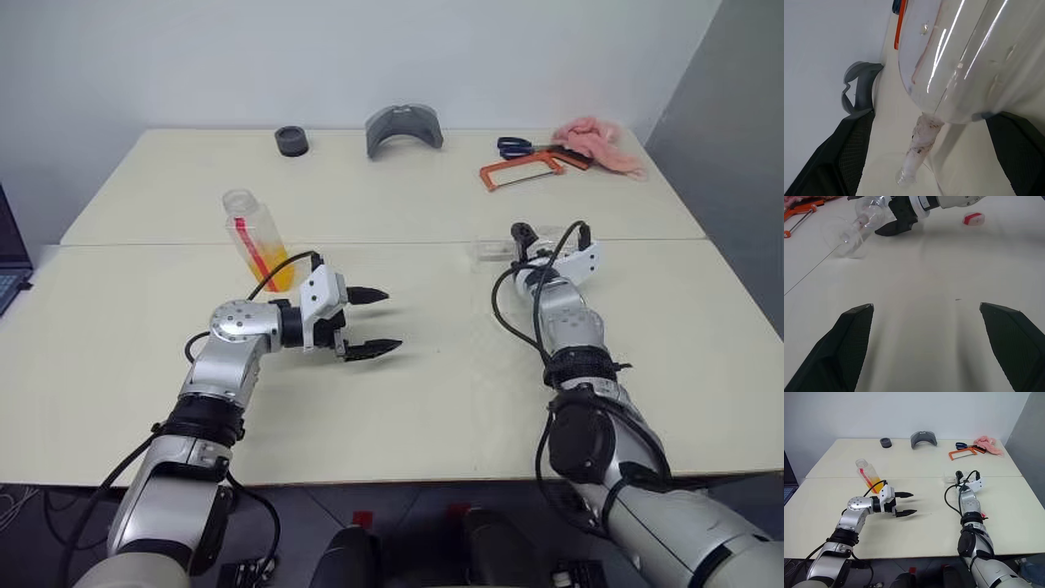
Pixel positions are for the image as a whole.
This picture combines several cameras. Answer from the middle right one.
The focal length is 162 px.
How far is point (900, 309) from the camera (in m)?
0.179
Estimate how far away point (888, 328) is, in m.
0.163
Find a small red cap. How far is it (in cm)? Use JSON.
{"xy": [973, 219], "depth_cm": 30.3}
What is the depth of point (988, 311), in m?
0.094
